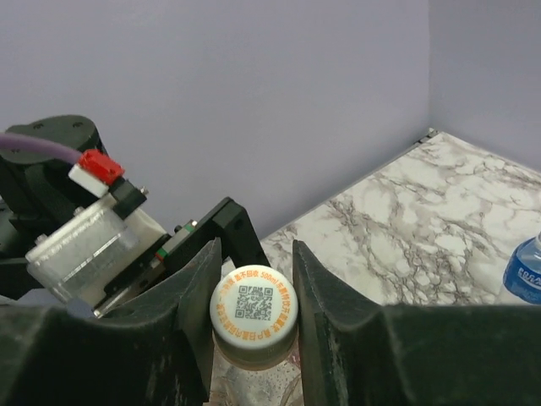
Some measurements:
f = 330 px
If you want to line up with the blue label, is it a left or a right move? right
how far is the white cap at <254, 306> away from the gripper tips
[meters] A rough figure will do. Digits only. 0.04
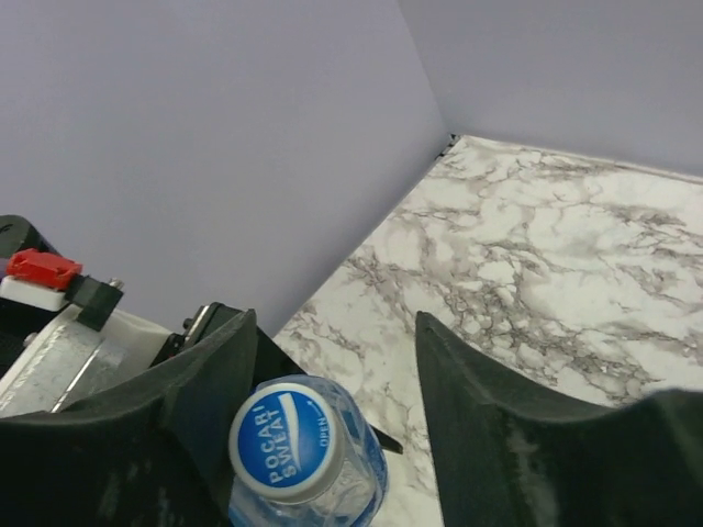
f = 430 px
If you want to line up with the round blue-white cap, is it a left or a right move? left
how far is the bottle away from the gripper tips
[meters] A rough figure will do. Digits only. 0.05
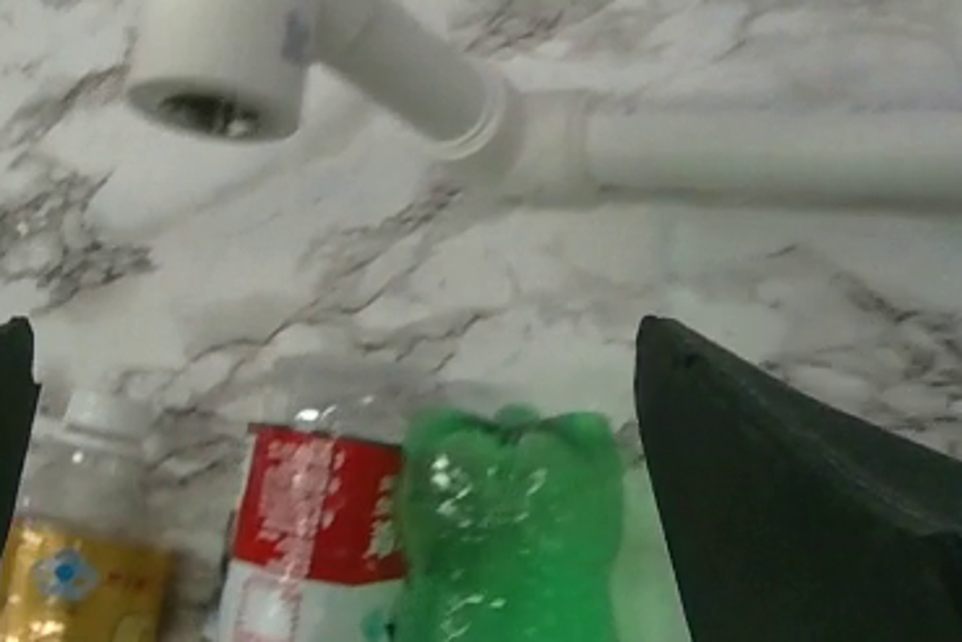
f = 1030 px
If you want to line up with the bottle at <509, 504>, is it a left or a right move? right
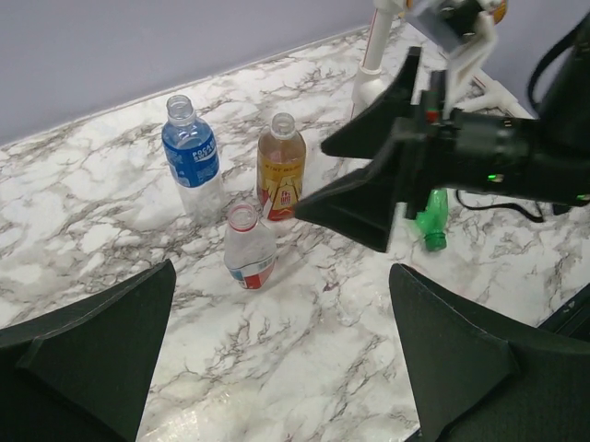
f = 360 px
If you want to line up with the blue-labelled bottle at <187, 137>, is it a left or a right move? left
